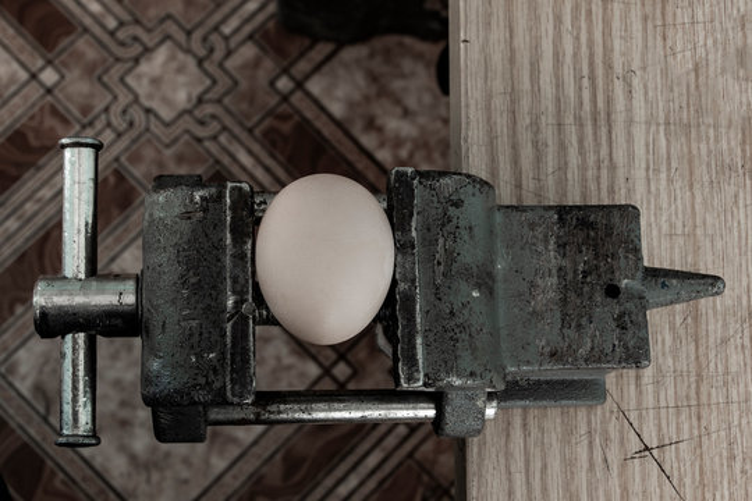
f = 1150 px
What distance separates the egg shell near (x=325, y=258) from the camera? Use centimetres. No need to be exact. 37
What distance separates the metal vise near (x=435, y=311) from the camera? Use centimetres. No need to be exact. 39
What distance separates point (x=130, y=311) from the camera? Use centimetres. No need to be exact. 40
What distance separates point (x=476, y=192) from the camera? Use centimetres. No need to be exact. 40
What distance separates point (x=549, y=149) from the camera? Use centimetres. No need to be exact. 46
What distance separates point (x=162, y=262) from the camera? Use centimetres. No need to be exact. 39
